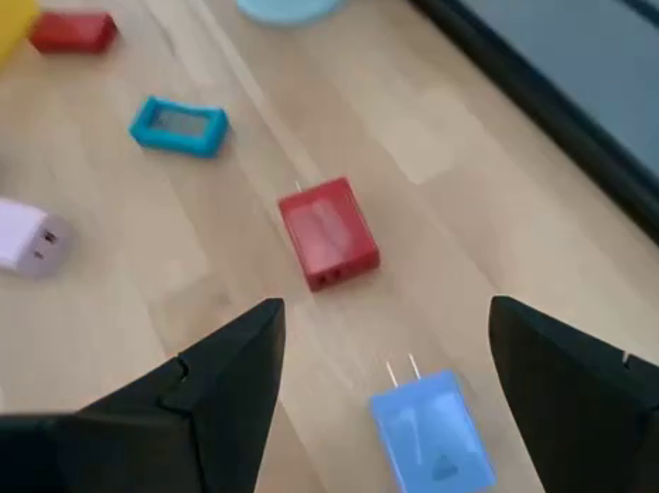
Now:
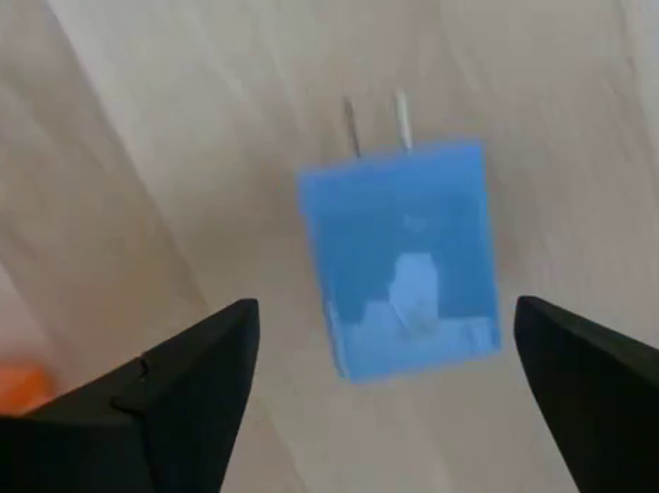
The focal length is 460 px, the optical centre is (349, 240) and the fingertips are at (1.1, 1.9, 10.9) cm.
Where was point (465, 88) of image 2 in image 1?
[440, 350]
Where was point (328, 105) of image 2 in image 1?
[378, 364]
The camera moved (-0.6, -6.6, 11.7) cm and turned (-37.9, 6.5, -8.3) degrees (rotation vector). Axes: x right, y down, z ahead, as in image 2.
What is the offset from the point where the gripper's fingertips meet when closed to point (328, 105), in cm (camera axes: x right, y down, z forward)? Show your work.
In image 1: (378, 364)
Lens distortion: small
With the camera's turn undone = (378, 364) rotated by (37.9, -6.5, 8.3) degrees = (329, 46)
Disparity in y = 46 - 105 = -59 px
Pixels from centre = 46 - 240 = -194 px
Depth = (focal length * move down - pixels from centre * move ahead) / disparity = (460 * (-6.6) - (-194) * 11.7) / (-59) = (-3036 - (-2269.8)) / (-59) = -766.2 / (-59) = 13.0 cm
Right of the camera = (x - centre x) * depth / focal length = (328 - 349) * 13.0 / 460 = -0.6 cm
Down from the camera = (y - centre y) * depth / focal length = (105 - 240) * 13.0 / 460 = -3.8 cm
Offset = (right, down, depth) - fingertips = (-0.6, -3.8, 13.0) - (1.1, 1.9, 10.9) = (-1.7, -5.7, 2.1) cm
If I closed now, would that point be between the fingertips? no
